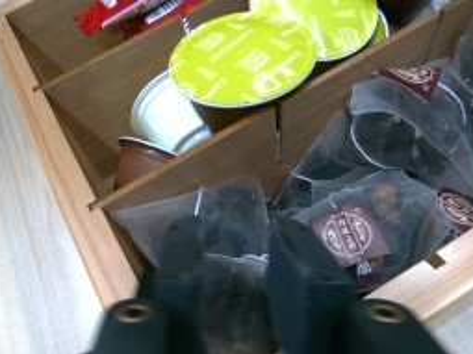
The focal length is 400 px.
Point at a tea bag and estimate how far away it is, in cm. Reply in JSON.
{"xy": [407, 106], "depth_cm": 12.9}
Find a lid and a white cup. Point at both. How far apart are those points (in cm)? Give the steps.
Lid: pixel (242, 60), depth ≈ 13.9 cm
White cup: pixel (166, 121), depth ≈ 17.5 cm
Offset in the image plane ≈ 3.2 cm
Depth offset = 17.5 − 13.9 = 3.6 cm
Distance = √(offset in the image plane² + depth offset²) = √(3.2² + 3.6²) = 4.8 cm
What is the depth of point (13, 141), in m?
0.263
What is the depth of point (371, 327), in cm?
6.6
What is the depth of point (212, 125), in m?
0.148
